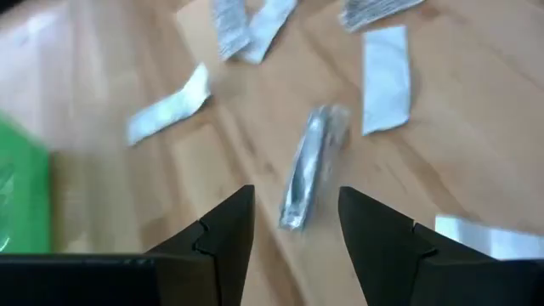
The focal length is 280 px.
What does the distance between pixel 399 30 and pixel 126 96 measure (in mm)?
234

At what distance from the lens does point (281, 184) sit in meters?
0.18

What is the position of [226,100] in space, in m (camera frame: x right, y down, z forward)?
(-0.037, -0.043, 0.216)

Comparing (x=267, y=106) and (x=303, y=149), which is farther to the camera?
(x=267, y=106)

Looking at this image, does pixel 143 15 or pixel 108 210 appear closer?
pixel 108 210

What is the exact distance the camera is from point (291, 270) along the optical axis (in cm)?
15.7

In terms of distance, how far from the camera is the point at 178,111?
223mm

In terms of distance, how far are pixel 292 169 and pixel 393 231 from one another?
4.38 inches

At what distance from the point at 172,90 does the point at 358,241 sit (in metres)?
0.20

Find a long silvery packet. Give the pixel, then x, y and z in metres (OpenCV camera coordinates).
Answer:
(311, 170), at (0.023, 0.009, 0.171)

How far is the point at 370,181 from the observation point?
164 mm

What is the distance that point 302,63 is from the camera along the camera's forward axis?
0.21m

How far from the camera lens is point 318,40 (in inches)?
8.43

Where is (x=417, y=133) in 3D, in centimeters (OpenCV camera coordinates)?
(8.8, -1.3, 16.7)

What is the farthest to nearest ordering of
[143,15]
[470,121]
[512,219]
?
[143,15] → [470,121] → [512,219]

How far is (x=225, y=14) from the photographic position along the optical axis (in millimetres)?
251

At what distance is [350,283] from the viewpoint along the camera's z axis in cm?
14.7

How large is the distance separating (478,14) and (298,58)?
0.12 metres
